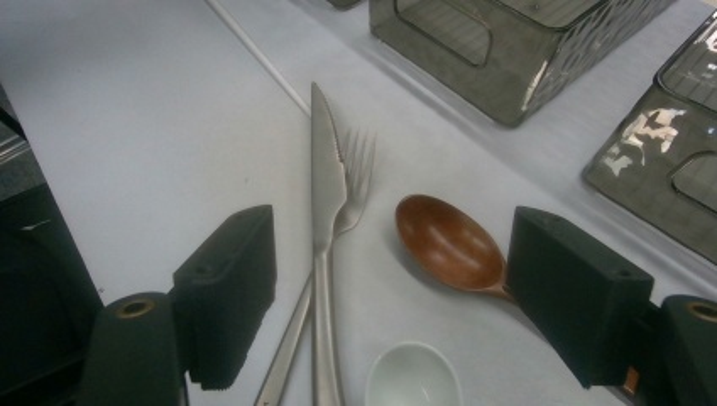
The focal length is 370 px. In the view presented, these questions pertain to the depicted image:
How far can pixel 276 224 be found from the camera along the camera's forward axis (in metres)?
0.222

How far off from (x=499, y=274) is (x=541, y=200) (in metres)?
0.066

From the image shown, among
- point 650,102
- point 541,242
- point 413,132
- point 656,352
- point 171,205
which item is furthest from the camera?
point 413,132

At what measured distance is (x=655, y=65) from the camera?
0.280 meters

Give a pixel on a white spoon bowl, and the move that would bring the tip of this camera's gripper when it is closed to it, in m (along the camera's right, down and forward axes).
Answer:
[413,376], offset (0.016, 0.071, 0.051)

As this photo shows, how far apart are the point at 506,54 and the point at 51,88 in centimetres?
33.6

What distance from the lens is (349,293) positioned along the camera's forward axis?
199 millimetres

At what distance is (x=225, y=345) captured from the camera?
0.068 m

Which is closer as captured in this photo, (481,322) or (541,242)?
(541,242)

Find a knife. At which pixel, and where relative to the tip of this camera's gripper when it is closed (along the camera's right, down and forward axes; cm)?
(327,210), offset (-2.6, -0.2, 9.5)

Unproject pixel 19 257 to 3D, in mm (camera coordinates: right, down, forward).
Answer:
(-221, 36, 238)

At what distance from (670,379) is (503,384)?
0.439 feet

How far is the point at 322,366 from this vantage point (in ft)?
0.574

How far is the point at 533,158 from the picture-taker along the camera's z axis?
0.241 m

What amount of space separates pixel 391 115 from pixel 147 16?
0.819ft

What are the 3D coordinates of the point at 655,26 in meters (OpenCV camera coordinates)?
(0.246, -0.146, 0.302)

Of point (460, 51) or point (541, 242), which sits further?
point (460, 51)

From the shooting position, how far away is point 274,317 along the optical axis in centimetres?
19.4

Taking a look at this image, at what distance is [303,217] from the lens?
0.735 ft

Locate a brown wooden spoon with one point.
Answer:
[448,246]

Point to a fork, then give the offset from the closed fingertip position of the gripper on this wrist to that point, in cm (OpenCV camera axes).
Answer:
[357, 166], offset (-0.9, -3.0, 12.7)
